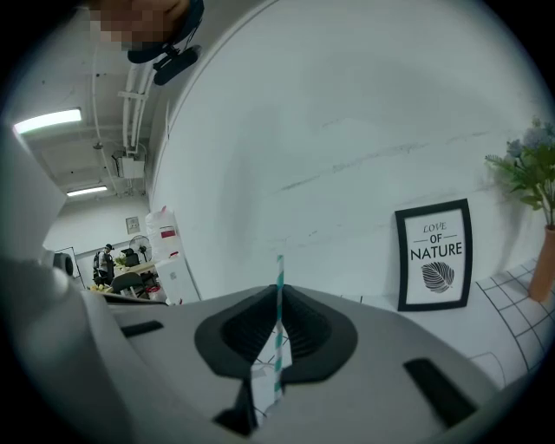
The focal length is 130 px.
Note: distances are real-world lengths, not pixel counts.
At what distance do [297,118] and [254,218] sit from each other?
32.1 cm

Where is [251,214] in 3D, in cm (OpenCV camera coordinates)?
(-9.1, -2.6, 43.3)

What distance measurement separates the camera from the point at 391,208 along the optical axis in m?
0.212

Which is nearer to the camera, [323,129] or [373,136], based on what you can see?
[373,136]

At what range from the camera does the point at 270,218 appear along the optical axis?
0.391 meters

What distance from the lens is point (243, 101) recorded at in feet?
1.213

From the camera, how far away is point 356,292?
272 mm

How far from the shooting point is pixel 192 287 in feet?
3.654

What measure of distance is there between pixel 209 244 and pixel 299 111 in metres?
0.727

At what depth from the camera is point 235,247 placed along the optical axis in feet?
1.724

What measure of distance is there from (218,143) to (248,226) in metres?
0.382

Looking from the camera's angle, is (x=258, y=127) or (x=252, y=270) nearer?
(x=258, y=127)

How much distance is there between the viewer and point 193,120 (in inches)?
23.94

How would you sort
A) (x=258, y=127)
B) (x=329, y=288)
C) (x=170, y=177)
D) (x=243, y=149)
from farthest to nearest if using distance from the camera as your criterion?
(x=170, y=177), (x=243, y=149), (x=258, y=127), (x=329, y=288)

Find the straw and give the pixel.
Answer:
[279, 322]

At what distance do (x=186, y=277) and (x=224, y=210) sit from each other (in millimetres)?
1072

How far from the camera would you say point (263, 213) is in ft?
1.322

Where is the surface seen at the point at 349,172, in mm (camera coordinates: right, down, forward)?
(150, -106, 248)
